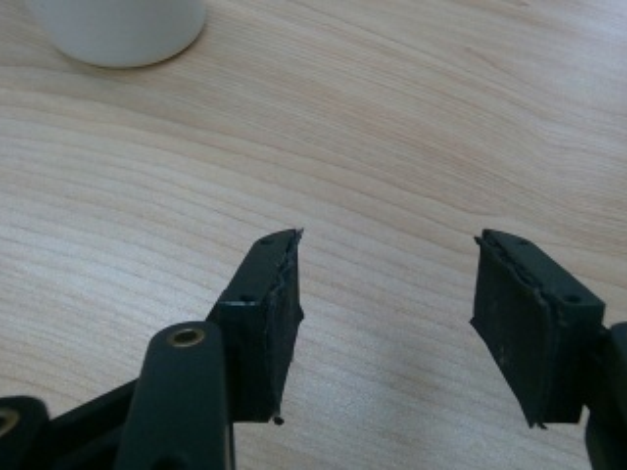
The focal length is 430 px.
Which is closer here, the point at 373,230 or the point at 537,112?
the point at 373,230

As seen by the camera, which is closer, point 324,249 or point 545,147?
point 324,249

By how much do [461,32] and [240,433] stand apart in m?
0.209

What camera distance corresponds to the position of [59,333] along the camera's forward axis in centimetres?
13.3

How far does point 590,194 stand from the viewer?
0.163 meters

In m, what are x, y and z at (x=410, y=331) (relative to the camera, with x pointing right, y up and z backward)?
(0.031, -0.031, -0.134)

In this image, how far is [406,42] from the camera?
208mm

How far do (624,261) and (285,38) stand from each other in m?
0.176

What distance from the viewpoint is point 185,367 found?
0.063m

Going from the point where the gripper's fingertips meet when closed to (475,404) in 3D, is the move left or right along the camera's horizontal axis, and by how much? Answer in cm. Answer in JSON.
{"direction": "right", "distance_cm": 2.9}

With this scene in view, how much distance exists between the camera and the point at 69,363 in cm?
12.9

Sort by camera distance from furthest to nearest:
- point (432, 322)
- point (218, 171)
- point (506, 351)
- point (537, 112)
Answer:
point (537, 112), point (218, 171), point (432, 322), point (506, 351)

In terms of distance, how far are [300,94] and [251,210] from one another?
63 millimetres

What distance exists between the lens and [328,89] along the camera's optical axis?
18.9cm

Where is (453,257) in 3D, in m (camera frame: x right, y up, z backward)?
(0.050, -0.008, -0.148)

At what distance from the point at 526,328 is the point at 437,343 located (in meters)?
0.060

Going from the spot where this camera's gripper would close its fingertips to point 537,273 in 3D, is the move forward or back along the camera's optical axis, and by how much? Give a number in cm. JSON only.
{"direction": "back", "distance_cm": 3.6}

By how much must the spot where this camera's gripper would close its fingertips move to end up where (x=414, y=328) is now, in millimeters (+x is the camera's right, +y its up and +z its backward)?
(13, -24, -24)

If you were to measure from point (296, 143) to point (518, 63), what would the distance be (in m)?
0.122

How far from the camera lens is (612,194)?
163mm

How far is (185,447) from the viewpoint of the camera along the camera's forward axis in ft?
0.161

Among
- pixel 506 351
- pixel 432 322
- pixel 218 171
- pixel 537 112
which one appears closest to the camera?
pixel 506 351

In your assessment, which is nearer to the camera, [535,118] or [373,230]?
[373,230]

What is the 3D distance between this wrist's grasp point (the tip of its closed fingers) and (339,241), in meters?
0.041

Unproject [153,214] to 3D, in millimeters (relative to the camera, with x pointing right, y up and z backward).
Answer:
(-56, 7, -155)

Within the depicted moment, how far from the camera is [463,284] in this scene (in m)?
0.142
